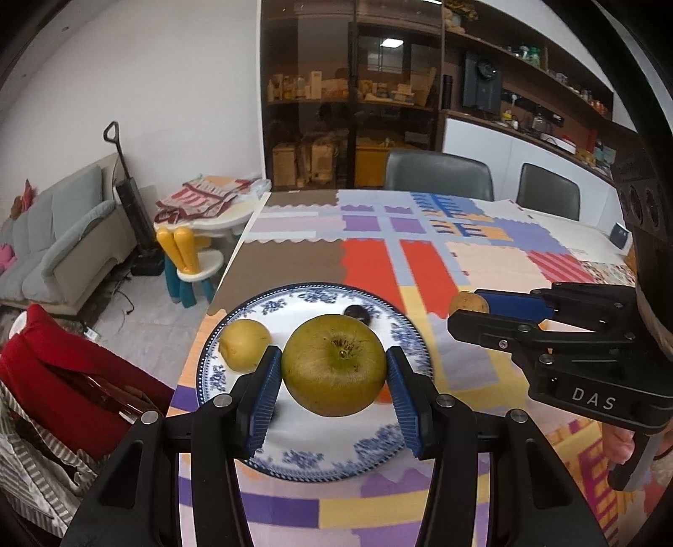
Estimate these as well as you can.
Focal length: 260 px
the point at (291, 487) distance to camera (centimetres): 14.9
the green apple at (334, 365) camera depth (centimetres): 10.3
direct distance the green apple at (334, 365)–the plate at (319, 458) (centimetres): 11.0
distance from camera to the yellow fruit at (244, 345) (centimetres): 20.3
